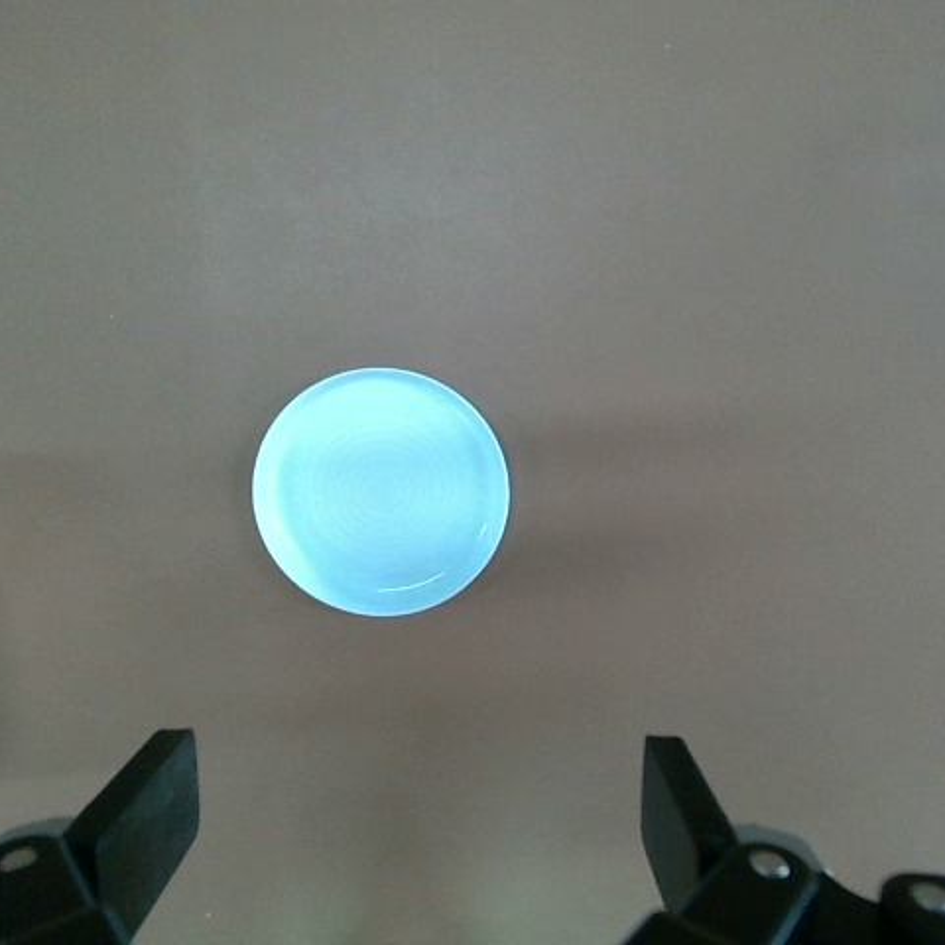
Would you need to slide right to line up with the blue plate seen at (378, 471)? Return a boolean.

False

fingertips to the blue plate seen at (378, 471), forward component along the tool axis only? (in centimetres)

Around 40.4 centimetres to go.

